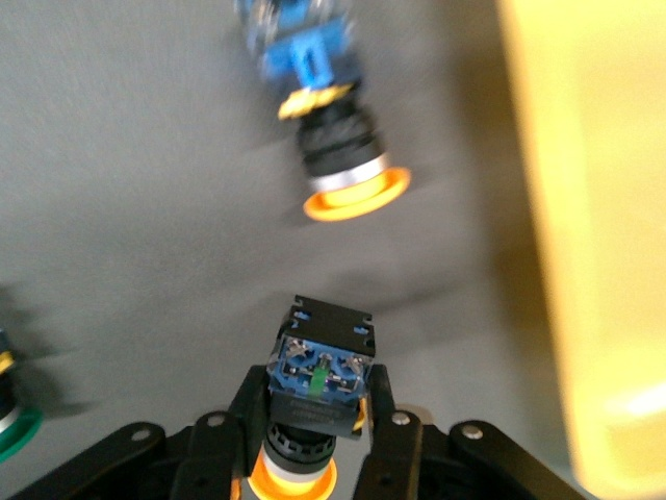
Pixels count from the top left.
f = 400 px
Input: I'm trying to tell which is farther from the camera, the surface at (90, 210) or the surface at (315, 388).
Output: the surface at (90, 210)
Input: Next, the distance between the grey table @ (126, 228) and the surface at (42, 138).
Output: around 4.4 cm
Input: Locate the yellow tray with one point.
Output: (597, 239)
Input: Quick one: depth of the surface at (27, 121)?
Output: around 14.9 cm
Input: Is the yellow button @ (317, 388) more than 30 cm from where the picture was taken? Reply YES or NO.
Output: NO
